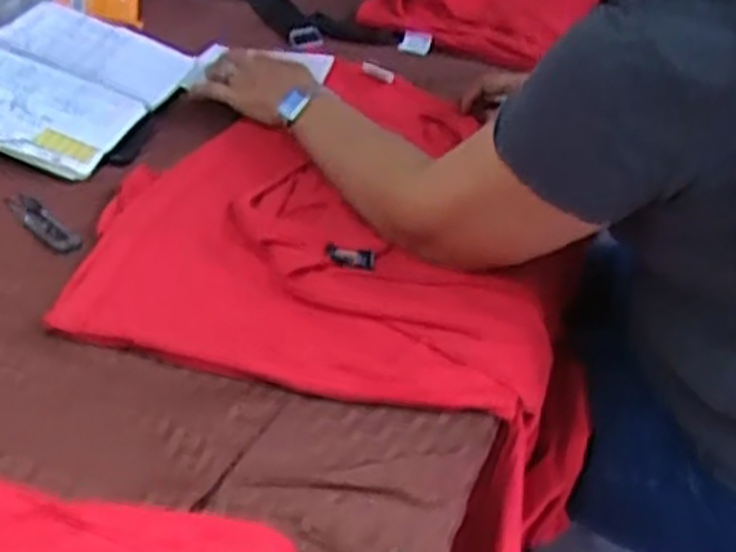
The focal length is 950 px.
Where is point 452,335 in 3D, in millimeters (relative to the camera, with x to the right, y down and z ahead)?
(61, 43, 684)

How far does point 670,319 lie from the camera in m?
0.752

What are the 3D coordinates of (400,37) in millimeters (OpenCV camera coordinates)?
(37, -275, 1090)

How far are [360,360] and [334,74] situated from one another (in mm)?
458

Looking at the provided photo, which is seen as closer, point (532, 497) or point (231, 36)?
point (532, 497)

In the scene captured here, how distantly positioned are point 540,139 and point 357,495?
0.249 m

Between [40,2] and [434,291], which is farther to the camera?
[40,2]

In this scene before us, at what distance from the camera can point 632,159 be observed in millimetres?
583

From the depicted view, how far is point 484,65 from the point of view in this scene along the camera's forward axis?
3.438 ft

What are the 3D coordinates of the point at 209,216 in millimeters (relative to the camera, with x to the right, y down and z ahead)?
(-126, -48, 767)

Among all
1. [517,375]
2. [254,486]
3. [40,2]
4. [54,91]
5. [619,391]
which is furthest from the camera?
[40,2]

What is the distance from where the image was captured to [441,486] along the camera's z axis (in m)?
0.587

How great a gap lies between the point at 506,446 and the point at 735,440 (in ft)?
0.589

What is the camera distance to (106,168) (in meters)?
0.857

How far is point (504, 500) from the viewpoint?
0.714 meters

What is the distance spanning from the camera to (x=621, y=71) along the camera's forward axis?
570mm

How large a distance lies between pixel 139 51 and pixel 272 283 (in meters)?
0.404

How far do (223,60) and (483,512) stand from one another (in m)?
0.507

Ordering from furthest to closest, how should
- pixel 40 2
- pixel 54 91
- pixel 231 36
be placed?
pixel 231 36
pixel 40 2
pixel 54 91

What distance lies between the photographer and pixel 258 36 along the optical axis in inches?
44.93

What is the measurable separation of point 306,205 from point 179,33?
0.473 metres

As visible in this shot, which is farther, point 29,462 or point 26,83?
point 26,83

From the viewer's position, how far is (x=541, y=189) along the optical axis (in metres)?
0.619
